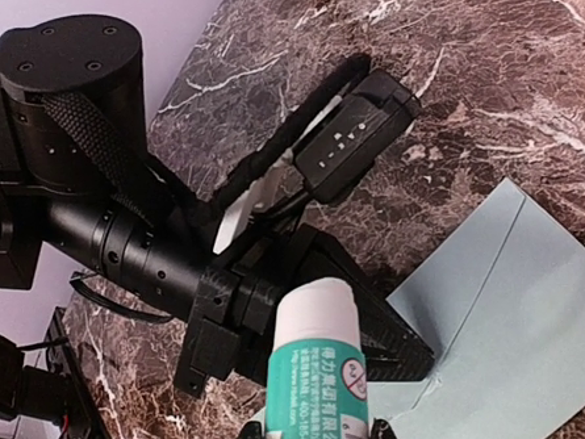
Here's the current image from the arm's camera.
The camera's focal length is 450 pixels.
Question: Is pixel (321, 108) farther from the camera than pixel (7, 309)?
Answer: no

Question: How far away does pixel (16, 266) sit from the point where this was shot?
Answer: 18.7 centimeters from the camera.

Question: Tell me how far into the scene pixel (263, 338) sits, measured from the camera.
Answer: Around 18.7 centimeters.

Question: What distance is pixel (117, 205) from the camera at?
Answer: Depth: 19.2 centimeters.

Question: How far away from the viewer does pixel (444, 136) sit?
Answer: Close to 25.1 centimeters.

